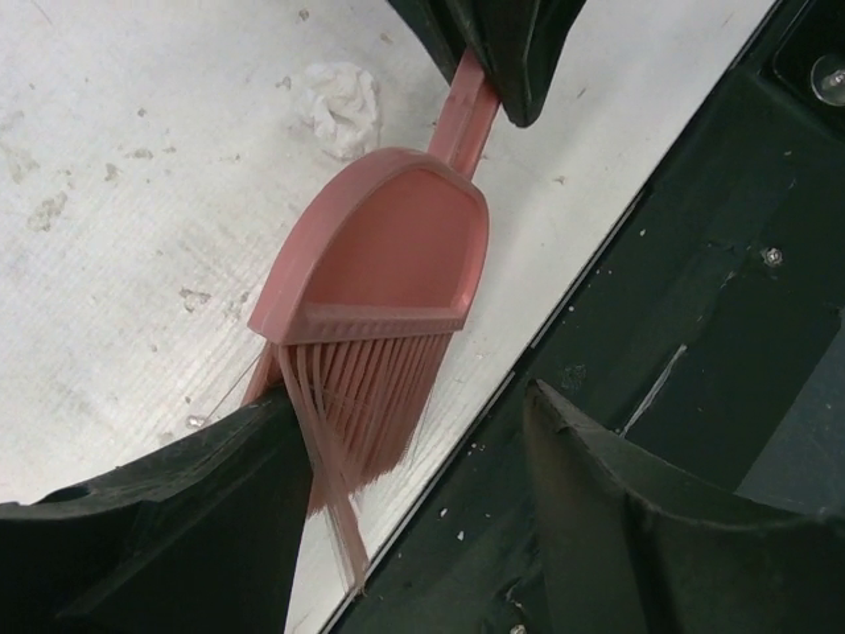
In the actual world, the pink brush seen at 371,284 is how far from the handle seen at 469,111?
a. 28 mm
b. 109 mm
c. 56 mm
c
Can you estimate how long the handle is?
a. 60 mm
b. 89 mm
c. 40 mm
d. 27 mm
d
